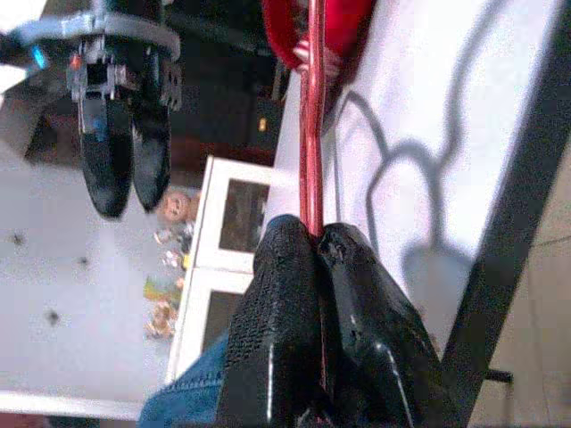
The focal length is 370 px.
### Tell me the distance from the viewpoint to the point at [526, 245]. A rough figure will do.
Depth: 12 cm.

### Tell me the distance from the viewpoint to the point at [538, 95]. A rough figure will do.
Depth: 10 cm.

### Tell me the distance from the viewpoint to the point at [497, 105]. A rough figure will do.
Depth: 11 cm.

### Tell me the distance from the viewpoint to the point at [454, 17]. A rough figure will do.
Depth: 14 cm.

